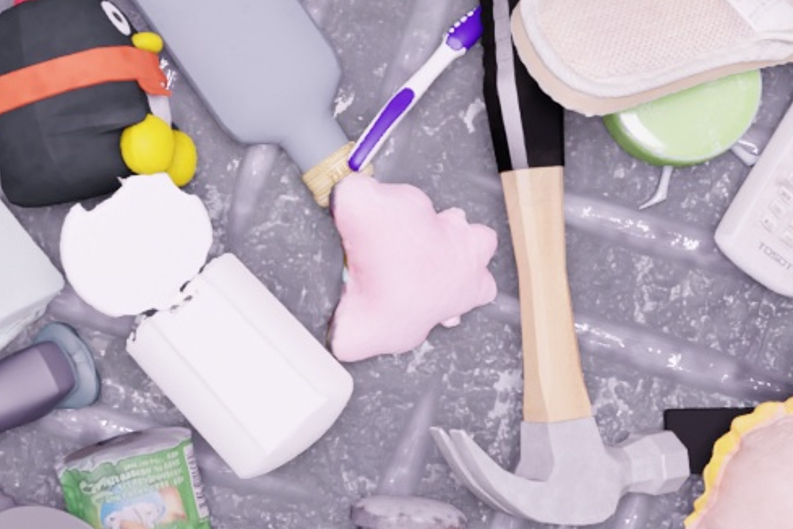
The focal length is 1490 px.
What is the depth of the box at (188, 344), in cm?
73.8
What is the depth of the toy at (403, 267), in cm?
77.0
